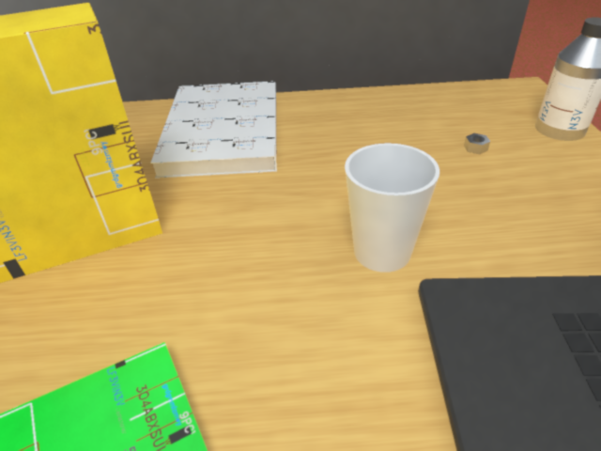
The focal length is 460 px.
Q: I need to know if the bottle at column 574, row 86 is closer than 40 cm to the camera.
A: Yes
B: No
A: B
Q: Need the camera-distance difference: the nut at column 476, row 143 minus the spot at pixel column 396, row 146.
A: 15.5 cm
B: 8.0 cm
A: A
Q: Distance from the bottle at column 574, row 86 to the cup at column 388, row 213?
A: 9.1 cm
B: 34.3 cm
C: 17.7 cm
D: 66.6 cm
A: B
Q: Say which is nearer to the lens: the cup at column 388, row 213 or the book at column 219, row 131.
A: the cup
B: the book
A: A
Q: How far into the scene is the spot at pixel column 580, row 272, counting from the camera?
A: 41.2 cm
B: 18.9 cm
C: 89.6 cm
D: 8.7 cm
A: A
